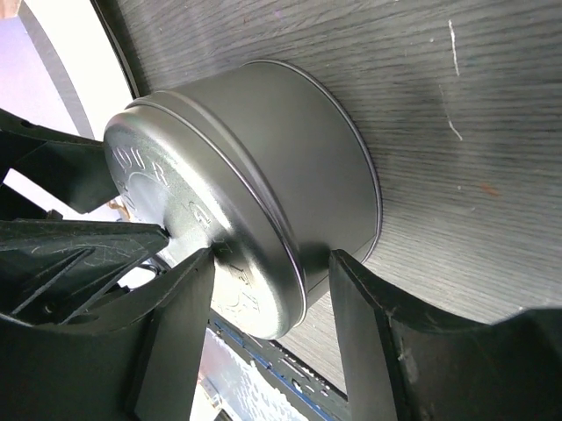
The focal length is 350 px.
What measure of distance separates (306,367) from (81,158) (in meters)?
0.269

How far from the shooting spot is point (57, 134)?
0.207 metres

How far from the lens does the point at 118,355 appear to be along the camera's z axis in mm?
61

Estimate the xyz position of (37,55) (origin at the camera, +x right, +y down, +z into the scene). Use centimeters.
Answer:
(-44.8, -29.8, 63.9)

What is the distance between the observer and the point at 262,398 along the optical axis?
53.0cm

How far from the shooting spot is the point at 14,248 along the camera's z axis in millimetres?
148

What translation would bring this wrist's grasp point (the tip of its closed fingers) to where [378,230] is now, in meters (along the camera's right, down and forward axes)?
(0.052, -0.010, 0.017)

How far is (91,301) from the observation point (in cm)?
18.2

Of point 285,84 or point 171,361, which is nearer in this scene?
point 171,361

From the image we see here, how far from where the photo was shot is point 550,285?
0.120 metres

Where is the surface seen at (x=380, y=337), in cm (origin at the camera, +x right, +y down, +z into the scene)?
(2.3, 2.7, 7.6)

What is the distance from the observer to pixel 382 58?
12.7 centimetres

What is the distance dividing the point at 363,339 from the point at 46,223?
0.148m

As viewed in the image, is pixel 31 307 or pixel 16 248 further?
pixel 31 307

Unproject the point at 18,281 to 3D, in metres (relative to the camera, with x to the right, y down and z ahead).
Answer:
(-0.126, 0.033, 0.167)

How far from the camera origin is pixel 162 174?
0.140 metres

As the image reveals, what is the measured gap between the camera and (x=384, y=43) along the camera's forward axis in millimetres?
124

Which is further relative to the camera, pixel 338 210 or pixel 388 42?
pixel 338 210

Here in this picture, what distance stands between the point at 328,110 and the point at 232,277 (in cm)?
8.3

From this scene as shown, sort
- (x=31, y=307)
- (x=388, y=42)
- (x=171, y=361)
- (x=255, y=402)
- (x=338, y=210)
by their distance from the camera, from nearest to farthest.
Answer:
(x=171, y=361) < (x=388, y=42) < (x=338, y=210) < (x=31, y=307) < (x=255, y=402)

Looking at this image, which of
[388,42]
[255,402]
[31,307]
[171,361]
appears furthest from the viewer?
[255,402]

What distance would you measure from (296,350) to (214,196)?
256 mm

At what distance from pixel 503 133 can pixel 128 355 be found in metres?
0.121

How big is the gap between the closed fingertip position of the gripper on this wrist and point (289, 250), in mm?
22

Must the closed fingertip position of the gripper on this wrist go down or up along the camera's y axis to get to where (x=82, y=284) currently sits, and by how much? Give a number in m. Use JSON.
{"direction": "down", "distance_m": 0.019}

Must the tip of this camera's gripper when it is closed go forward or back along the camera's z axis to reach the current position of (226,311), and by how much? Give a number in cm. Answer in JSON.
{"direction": "forward", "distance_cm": 3.5}

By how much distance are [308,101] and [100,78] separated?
0.293m
